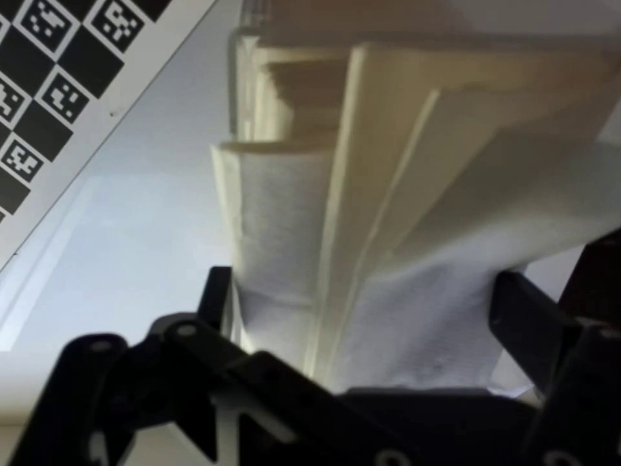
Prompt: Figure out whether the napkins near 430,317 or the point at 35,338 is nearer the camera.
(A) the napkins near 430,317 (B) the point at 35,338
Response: A

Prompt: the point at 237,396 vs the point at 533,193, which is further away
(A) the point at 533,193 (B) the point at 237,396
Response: A

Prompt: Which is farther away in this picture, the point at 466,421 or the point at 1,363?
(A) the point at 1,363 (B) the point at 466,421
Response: A

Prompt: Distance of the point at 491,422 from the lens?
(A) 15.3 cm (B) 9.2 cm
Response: B

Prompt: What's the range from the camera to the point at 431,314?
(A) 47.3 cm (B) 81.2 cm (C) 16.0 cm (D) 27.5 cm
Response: C

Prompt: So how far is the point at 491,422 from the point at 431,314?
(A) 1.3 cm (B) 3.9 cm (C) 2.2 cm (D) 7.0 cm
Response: D

